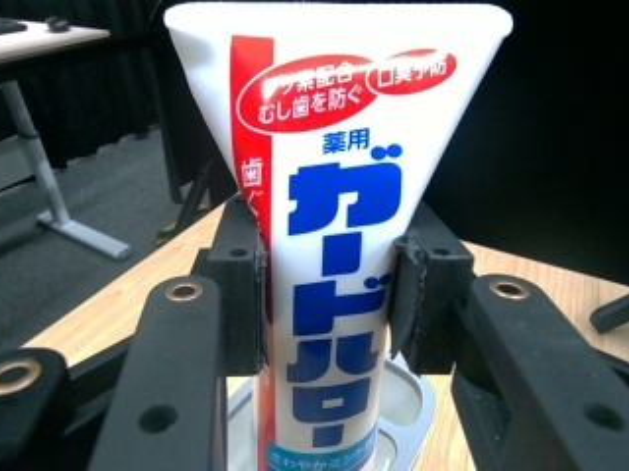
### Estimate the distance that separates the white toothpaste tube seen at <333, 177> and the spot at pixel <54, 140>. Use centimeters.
around 230.2 centimetres

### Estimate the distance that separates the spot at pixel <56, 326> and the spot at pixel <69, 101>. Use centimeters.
around 199.2 centimetres

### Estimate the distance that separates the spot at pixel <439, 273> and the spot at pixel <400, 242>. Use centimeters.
around 1.2 centimetres

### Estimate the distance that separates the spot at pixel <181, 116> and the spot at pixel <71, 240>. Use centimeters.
around 64.4 centimetres

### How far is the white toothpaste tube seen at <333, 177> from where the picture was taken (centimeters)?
around 8.3 centimetres

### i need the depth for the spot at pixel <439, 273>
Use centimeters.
around 8.2 centimetres

